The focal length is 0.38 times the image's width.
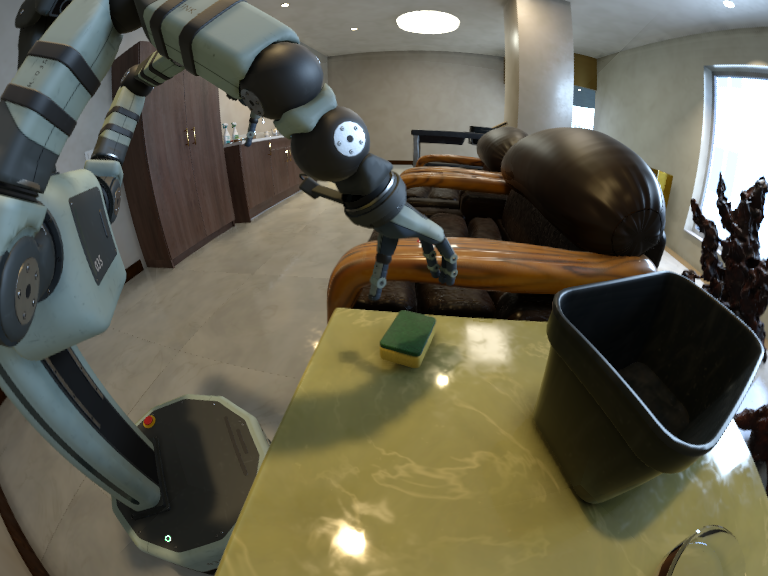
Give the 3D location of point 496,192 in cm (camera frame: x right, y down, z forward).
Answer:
(60.0, -50.9, 141.4)

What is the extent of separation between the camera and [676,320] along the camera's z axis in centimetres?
31.1

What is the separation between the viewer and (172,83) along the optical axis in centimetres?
151.4

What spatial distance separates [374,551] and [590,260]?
0.684 meters

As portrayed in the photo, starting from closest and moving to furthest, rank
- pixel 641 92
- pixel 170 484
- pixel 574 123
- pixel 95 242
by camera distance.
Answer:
pixel 95 242, pixel 170 484, pixel 641 92, pixel 574 123

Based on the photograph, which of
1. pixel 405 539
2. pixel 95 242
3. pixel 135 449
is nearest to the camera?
pixel 405 539

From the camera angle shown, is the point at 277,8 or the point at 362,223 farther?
the point at 277,8

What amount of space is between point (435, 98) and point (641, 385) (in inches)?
277.38

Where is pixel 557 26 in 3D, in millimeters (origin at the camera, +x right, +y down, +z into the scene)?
(2043, -3079, 1974)

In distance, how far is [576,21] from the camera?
2.153 meters

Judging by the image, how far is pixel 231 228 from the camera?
2813mm

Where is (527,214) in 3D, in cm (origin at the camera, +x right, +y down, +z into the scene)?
(58.9, -30.2, 106.8)

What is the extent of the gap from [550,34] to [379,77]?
14.802 ft

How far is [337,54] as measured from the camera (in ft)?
17.310

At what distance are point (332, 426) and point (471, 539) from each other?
21.4 centimetres

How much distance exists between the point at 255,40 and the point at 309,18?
502.1 centimetres

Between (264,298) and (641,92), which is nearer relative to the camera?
(264,298)

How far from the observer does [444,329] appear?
496 millimetres

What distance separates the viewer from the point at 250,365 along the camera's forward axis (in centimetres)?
115.4

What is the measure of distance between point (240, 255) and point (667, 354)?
8.264 ft

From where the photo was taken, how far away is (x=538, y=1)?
6.057ft

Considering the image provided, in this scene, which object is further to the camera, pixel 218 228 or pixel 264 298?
pixel 218 228

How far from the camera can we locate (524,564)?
167mm
